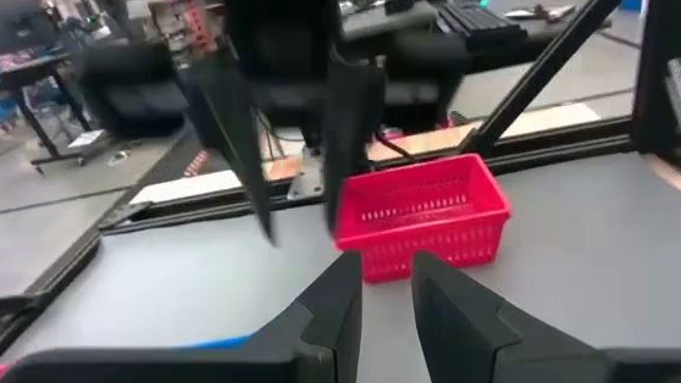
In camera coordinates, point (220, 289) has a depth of 42.3 cm.
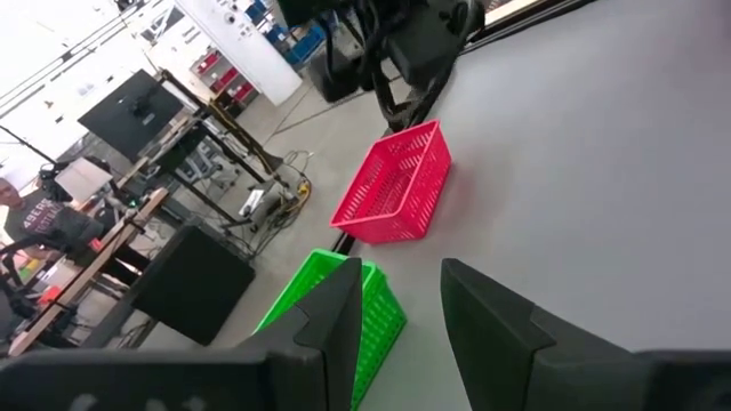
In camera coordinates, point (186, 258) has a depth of 240.4 cm.
